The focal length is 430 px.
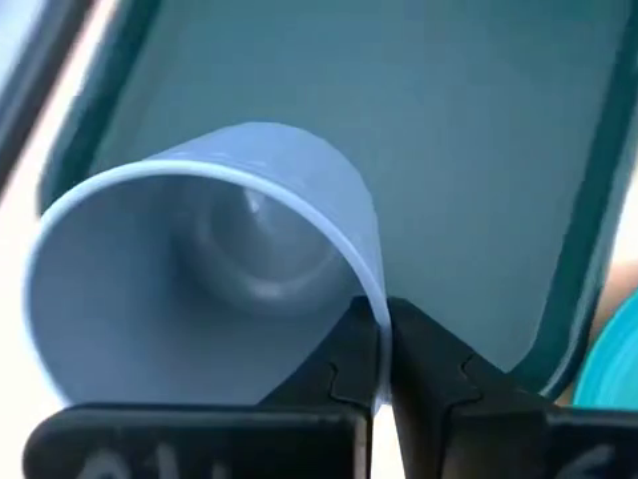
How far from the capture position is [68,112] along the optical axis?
0.293m

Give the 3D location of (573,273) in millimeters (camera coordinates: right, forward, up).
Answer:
(158, 265, -21)

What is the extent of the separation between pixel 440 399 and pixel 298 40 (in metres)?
0.304

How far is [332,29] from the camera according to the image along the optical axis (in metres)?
0.313

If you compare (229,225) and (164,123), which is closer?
(229,225)

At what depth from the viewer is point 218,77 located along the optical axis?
31.0 cm

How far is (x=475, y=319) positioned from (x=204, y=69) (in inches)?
10.03

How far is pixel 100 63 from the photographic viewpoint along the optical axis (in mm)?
295

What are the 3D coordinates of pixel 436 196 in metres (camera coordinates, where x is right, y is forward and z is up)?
(0.079, 0.288, 0.029)

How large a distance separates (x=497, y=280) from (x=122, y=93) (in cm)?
29.0

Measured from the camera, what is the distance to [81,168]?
29.6 cm

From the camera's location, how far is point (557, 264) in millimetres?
276

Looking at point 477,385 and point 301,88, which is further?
point 301,88

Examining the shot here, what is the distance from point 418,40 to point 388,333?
0.920ft

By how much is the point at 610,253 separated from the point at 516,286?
0.191 feet

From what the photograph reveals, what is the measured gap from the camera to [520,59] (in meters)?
0.302

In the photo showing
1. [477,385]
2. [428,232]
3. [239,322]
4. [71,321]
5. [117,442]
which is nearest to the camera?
[117,442]

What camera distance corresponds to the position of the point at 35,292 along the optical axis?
0.341 feet

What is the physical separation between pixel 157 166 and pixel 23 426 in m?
0.284

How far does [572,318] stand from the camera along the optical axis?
0.253 metres

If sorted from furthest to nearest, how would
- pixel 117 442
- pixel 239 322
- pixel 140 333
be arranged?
pixel 239 322
pixel 140 333
pixel 117 442

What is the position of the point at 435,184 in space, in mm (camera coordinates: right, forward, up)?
(78, 290, 37)

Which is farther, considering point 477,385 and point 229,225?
point 229,225
